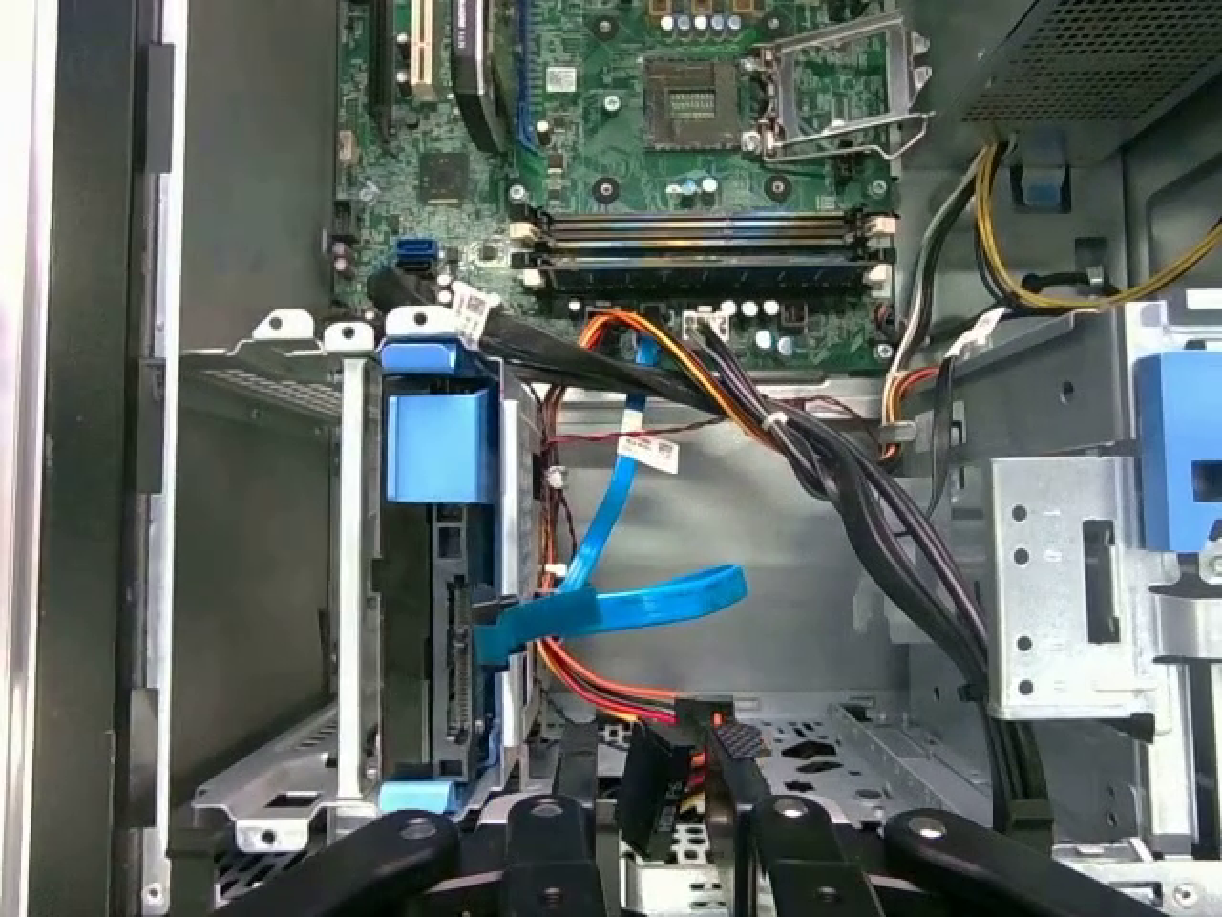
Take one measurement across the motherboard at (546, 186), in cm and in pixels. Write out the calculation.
True size: about 24.3 cm
Opposite edges: (338, 186), (894, 186)
Size in pixels = 894 - 338 = 556 px
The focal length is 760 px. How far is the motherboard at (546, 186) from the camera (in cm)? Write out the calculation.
Depth = focal length * true size / size in pixels = 760 * 24.3 / 556 = 33.2 cm
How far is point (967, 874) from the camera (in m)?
0.10
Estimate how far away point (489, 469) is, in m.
0.19
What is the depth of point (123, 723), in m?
0.17
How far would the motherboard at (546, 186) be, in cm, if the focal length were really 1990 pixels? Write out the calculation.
Depth = focal length * true size / size in pixels = 1990 * 24.3 / 556 = 87.0 cm
